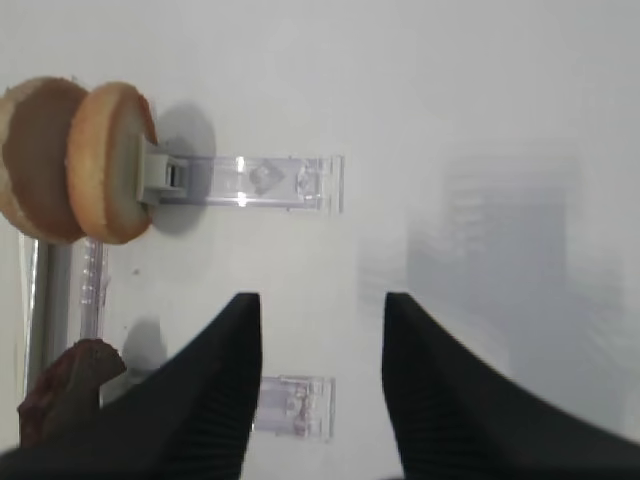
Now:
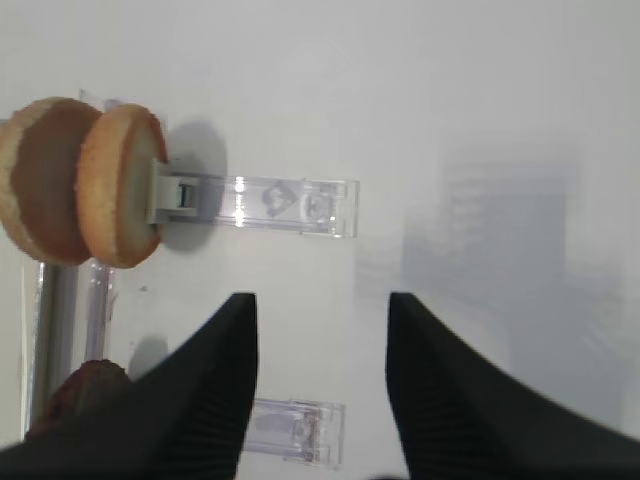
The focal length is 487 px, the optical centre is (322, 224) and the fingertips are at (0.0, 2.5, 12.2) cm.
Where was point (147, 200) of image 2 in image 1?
[136, 176]
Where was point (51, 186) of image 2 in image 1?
[42, 161]
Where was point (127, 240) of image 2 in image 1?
[117, 215]
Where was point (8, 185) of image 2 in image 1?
[1, 158]
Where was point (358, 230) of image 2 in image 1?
[344, 205]
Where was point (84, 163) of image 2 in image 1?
[73, 137]
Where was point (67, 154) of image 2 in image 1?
[58, 130]
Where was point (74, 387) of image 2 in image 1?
[67, 363]
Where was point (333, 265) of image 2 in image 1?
[321, 241]
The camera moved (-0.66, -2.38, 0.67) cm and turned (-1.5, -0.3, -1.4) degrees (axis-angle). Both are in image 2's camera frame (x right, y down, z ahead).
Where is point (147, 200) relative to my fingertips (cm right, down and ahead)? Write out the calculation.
Same point in image 1: (136, 176)
Lens distortion: small
Corrected for the turn = (136, 176) rotated by (1.5, 0.3, 1.4) degrees = (140, 159)
Parallax in y = 159 − 200 = -41 px
Pixels from centre = 159 − 224 = -65 px
Depth = (focal length × move down − pixels from centre × move ahead) / parallax = (487 × (-2.38) − (-65) × 0.67) / (-41) = (-1159.06 − (-43.55)) / (-41) = -1115.51 / (-41) = 27.2 cm
Right of the camera = (x − centre x) × depth / focal length = (147 − 322) × 27.2 / 487 = -9.8 cm
Down from the camera = (y − centre y) × depth / focal length = (200 − 224) × 27.2 / 487 = -1.3 cm
From the fingertips = (right, down, depth) − fingertips = (-9.8, -1.3, 27.2) − (0.0, 2.5, 12.2) = (-9.8, -3.8, 15.0) cm
Between the fingers? no
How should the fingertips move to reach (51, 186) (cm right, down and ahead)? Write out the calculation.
Same point in image 1: (42, 161)
Lens distortion: small
Corrected for the turn = (42, 161) rotated by (1.5, 0.3, 1.4) degrees = (46, 141)
Parallax in y = 141 − 186 = -45 px
Pixels from centre = 141 − 224 = -83 px
Depth = (focal length × move down − pixels from centre × move ahead) / parallax = (487 × (-2.38) − (-83) × 0.67) / (-45) = (-1159.06 − (-55.61)) / (-45) = -1103.45 / (-45) = 24.5 cm
Right of the camera = (x − centre x) × depth / focal length = (51 − 322) × 24.5 / 487 = -13.6 cm
Down from the camera = (y − centre y) × depth / focal length = (186 − 224) × 24.5 / 487 = -1.9 cm
From the fingertips = (right, down, depth) − fingertips = (-13.6, -1.9, 24.5) − (0.0, 2.5, 12.2) = (-13.6, -4.4, 12.3) cm
Between the fingers? no
